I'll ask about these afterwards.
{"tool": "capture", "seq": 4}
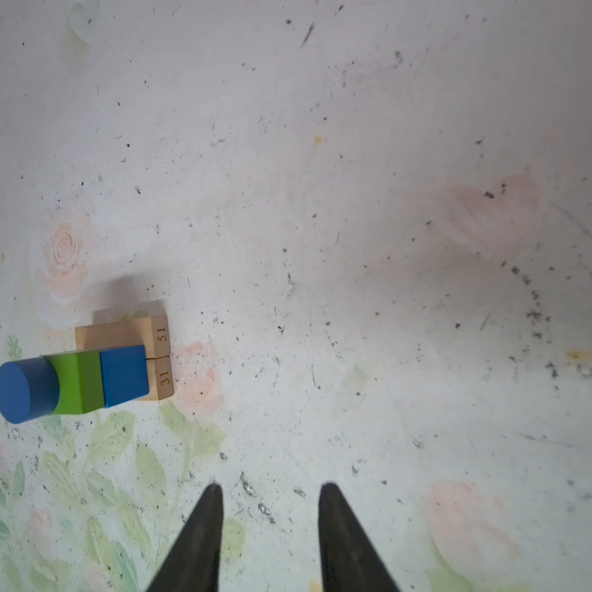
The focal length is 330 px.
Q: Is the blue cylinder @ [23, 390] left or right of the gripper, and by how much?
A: 0.121 m to the left
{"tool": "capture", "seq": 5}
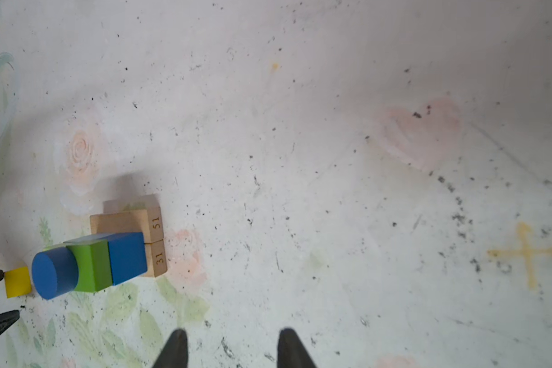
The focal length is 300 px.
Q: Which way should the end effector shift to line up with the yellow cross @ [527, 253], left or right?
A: Right
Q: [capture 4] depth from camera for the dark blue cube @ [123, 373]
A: About 0.194 m
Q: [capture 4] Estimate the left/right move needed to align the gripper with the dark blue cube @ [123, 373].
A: 0.084 m to the left
